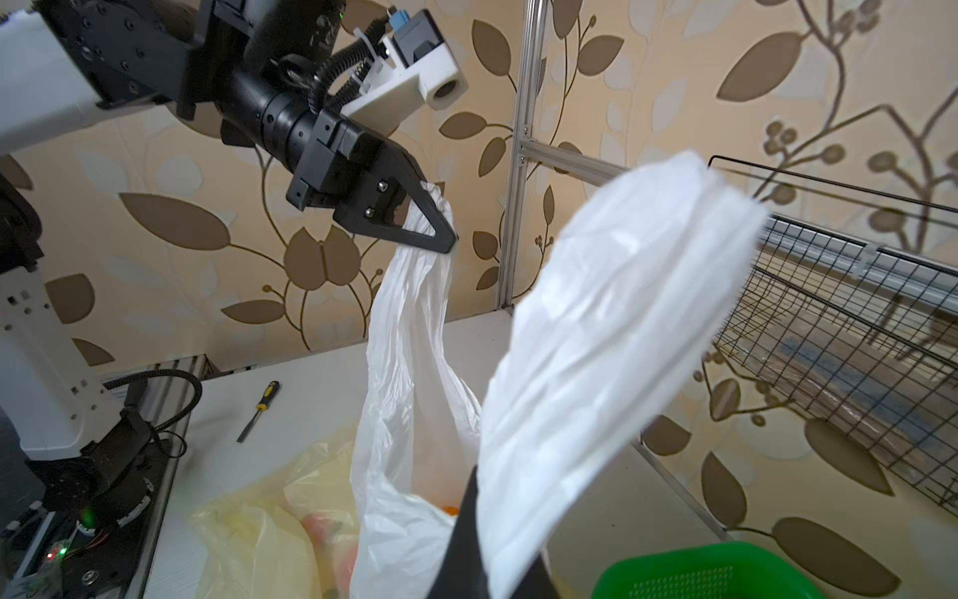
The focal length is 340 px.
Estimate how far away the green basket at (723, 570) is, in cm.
38.7
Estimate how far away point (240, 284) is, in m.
0.70
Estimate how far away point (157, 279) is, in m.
0.64
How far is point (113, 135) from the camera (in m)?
0.53
